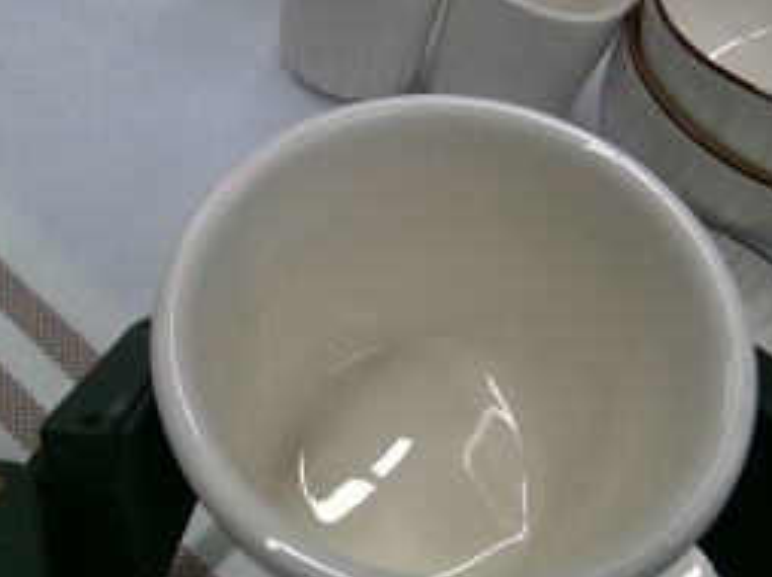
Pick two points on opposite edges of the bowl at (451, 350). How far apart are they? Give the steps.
Real size ≈ 6.5 cm
Edge pixels: (153, 368), (752, 368)
Size in the image = 752 - 153 = 599 px
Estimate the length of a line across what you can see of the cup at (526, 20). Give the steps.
Real size ≈ 5.8 cm
Edge pixels: (448, 6), (612, 36)
Size in the image = √((612 - 448)² + (36 - 6)²) = 167 px
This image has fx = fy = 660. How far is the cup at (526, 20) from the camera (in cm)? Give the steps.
Distance = focal length × real size / size in the image = 660 × 5.8 / 167 = 22.9 cm
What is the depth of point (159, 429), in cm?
7.7
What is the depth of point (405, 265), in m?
0.105
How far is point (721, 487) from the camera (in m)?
0.067
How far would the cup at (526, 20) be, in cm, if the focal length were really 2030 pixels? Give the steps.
Distance = focal length × real size / size in the image = 2030 × 5.8 / 167 = 70.5 cm
